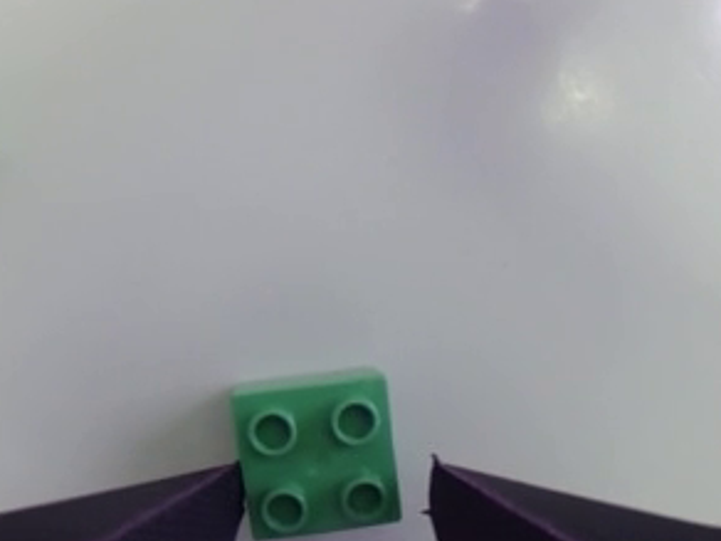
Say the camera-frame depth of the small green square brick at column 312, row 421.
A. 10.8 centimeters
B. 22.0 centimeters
A. 10.8 centimeters
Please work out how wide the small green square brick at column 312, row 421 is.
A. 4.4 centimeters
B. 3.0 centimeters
B. 3.0 centimeters
